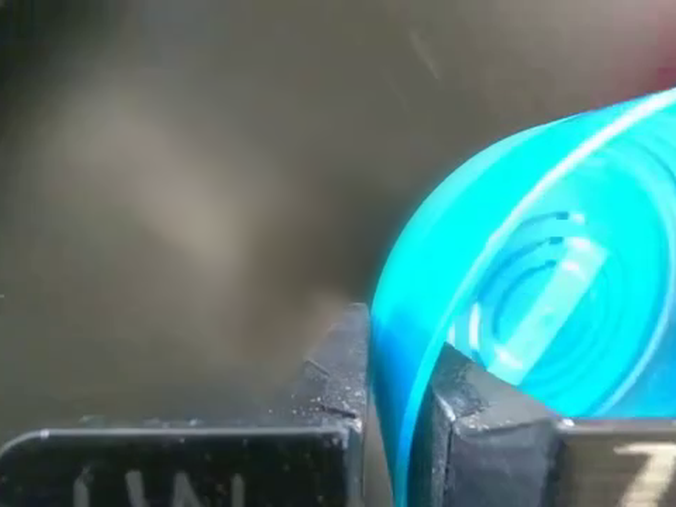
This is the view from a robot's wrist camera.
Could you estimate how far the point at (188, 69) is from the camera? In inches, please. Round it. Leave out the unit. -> 7
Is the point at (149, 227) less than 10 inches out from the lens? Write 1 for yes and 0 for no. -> 1
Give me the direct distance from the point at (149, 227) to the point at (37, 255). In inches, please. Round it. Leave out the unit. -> 2
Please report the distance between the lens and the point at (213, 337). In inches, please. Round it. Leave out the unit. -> 7
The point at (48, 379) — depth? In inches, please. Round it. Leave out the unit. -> 7
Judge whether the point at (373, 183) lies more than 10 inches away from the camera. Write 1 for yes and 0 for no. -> 0
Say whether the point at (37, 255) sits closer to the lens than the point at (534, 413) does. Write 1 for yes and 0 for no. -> 0
